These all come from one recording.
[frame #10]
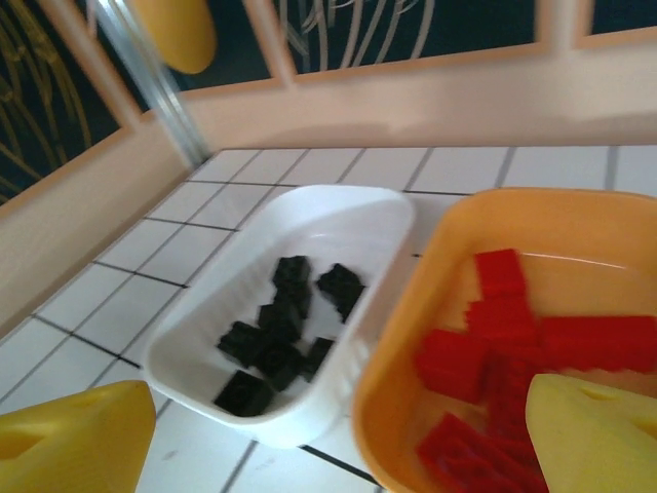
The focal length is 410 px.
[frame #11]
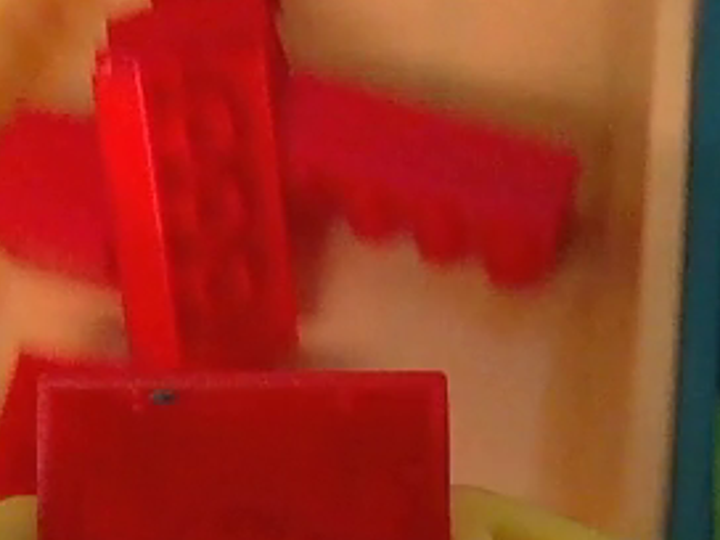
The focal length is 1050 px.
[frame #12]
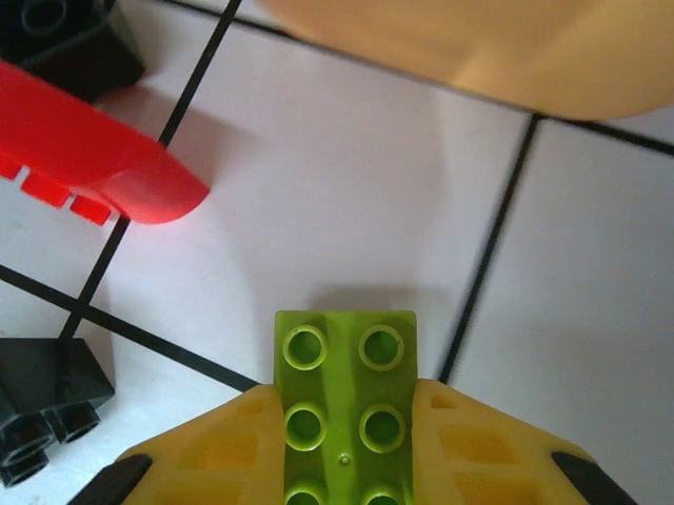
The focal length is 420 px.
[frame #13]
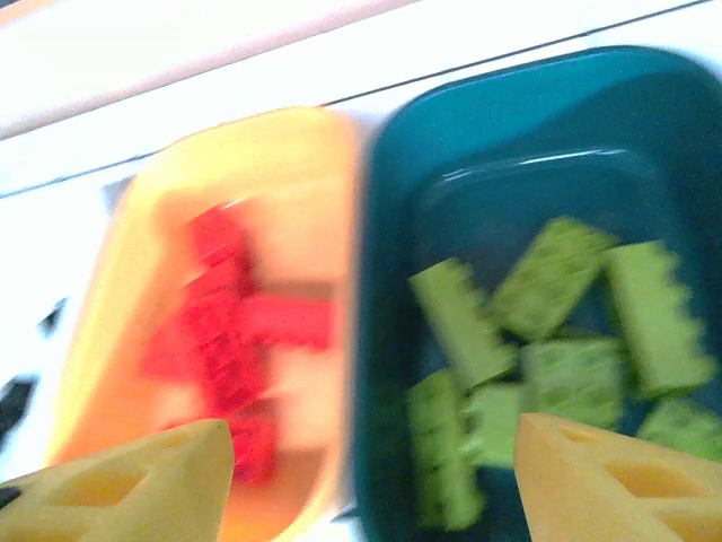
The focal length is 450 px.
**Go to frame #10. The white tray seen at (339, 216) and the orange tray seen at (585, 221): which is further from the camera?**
The white tray

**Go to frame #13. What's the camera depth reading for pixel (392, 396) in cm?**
20.8 cm

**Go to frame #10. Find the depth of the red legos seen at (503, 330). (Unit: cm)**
26.7 cm

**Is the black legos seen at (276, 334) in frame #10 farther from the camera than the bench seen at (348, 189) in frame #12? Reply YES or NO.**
YES

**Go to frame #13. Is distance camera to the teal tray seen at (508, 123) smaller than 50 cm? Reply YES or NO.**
YES

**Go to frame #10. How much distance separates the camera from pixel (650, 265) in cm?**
28.3 cm

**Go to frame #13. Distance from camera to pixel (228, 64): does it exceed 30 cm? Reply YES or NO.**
YES

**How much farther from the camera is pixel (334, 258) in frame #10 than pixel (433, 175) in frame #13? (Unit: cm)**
14.3 cm

